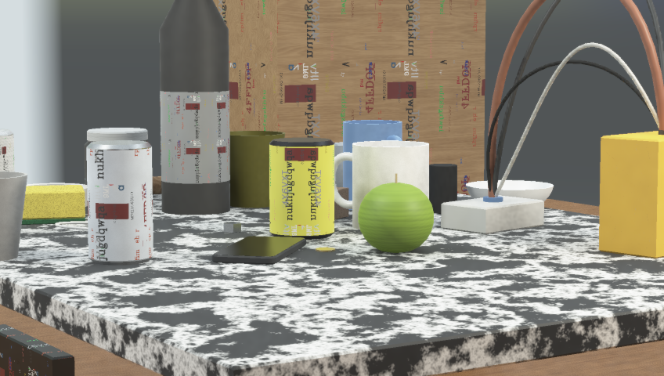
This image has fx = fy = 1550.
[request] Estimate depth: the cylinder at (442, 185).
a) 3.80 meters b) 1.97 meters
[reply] b) 1.97 meters
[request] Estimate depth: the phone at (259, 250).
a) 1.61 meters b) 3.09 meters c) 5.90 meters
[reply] a) 1.61 meters
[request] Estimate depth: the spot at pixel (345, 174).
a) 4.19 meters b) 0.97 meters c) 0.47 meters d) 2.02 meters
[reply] d) 2.02 meters
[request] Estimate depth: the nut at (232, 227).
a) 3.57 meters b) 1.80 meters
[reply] b) 1.80 meters
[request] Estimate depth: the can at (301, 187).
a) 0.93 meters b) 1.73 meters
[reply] b) 1.73 meters
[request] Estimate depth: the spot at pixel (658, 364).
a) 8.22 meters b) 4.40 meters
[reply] b) 4.40 meters
